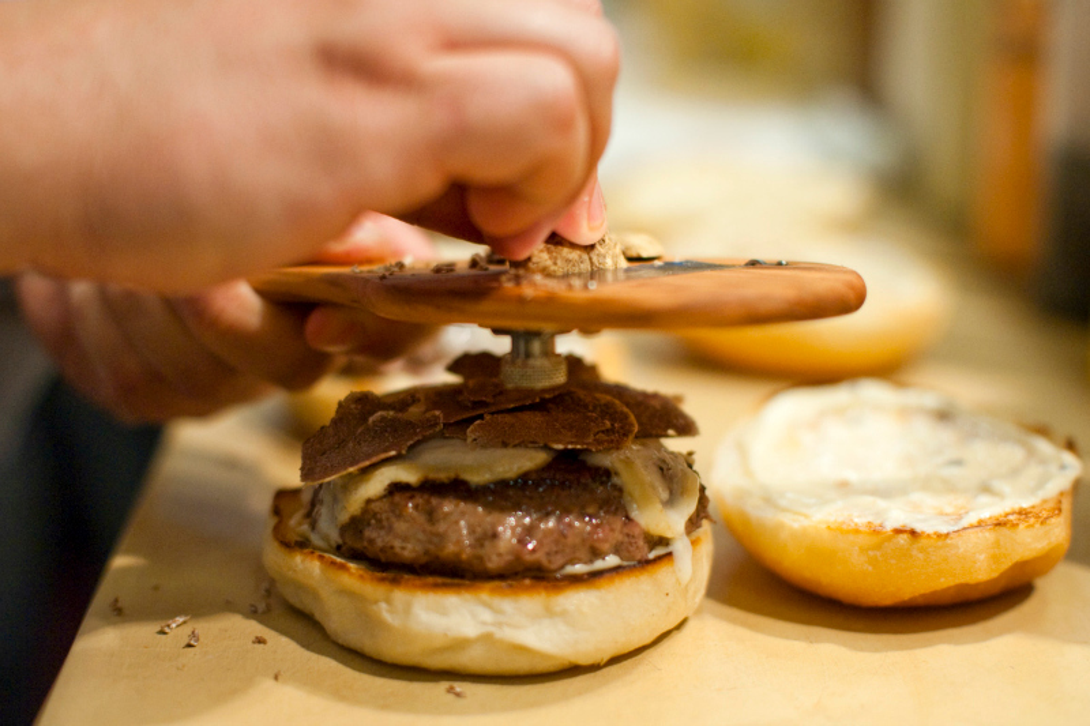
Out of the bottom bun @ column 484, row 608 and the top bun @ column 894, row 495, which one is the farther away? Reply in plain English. That would be the top bun.
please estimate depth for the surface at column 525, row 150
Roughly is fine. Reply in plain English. Close to 27 centimeters.
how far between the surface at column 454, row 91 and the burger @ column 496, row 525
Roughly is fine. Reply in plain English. About 11 centimeters.
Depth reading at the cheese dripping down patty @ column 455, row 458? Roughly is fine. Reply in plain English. It's about 34 centimeters away.
